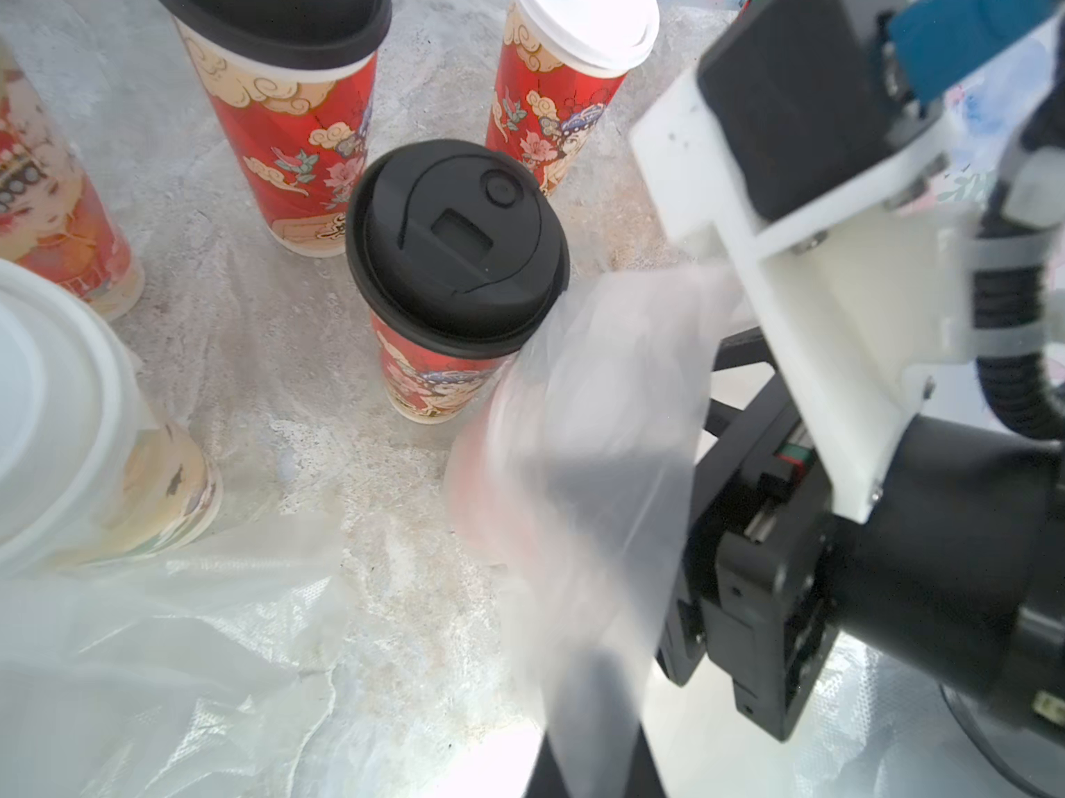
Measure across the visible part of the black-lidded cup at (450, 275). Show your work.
Actual size: about 8.0 cm
Endpoints: (367, 301), (565, 240)
Apparent size = sqrt((565 - 367)^2 + (301 - 240)^2) = 207 px
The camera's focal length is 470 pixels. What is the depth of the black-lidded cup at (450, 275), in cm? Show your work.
Distance = focal length * actual size / apparent size = 470 * 8.0 / 207 = 18.2 cm
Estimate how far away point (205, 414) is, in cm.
27.5
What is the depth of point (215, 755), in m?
0.243
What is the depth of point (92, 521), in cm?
13.2
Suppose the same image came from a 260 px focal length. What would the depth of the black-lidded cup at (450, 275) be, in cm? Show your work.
Distance = focal length * actual size / apparent size = 260 * 8.0 / 207 = 10.0 cm
